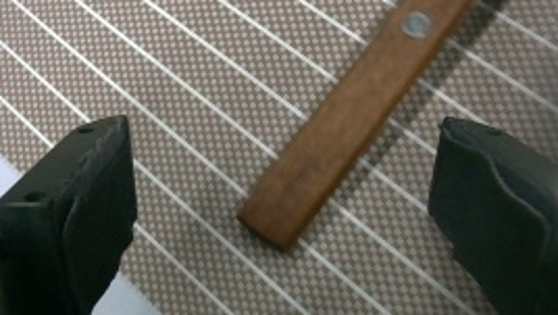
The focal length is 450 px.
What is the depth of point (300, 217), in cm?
10.7
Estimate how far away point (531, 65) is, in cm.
10.9
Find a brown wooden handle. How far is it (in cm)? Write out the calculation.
Position in the image: (294, 186)
Endpoints: (364, 52), (409, 86)
Apparent span = sqrt((409 - 364)^2 + (86 - 52)^2) = 56 px
Physical span ≈ 1.3 cm
Distance = focal length * physical span / apparent span = 450 * 1.3 / 56 = 10.4 cm
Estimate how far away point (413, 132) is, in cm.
11.2
